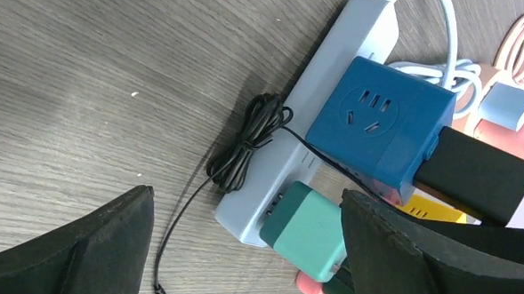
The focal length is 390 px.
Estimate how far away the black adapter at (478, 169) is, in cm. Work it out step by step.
Real span ≈ 3.5 cm
Opposite edges: (458, 208), (490, 146)
Span in the image = √((490 − 458)² + (208 − 146)²) = 70 px
Depth = focal length × real span / span in the image = 390 × 3.5 / 70 = 19.5 cm
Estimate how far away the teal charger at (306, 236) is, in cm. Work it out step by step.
Real span ≈ 4.1 cm
Opposite edges: (289, 261), (330, 201)
Span in the image = √((330 − 289)² + (261 − 201)²) = 73 px
Depth = focal length × real span / span in the image = 390 × 4.1 / 73 = 21.9 cm
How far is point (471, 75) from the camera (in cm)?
38.0
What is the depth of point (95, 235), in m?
0.094
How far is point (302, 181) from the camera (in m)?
0.251
